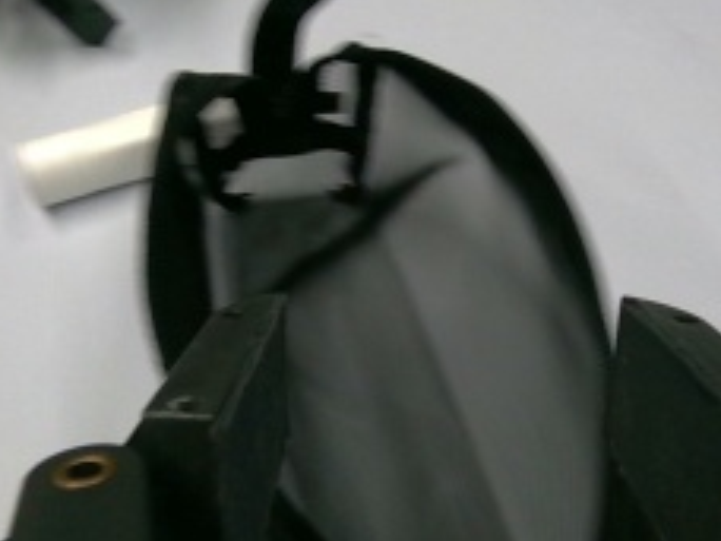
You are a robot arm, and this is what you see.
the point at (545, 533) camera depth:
181 mm
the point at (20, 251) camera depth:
251 mm
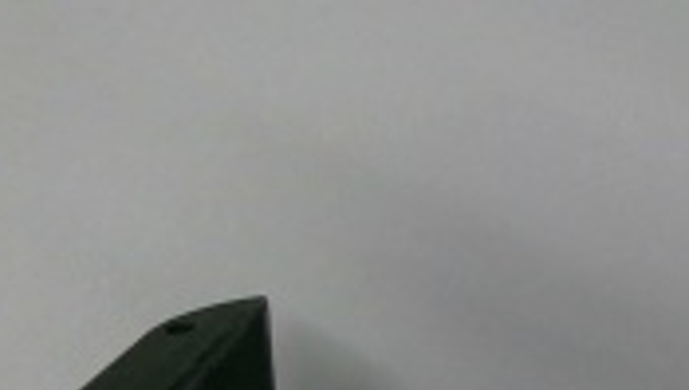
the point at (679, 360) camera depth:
103 mm
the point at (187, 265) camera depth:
125 mm
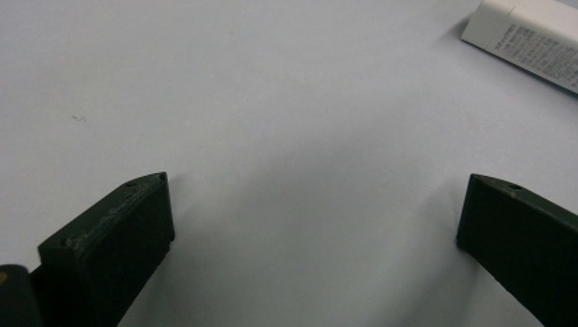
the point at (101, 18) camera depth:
149 mm
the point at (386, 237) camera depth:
98 mm
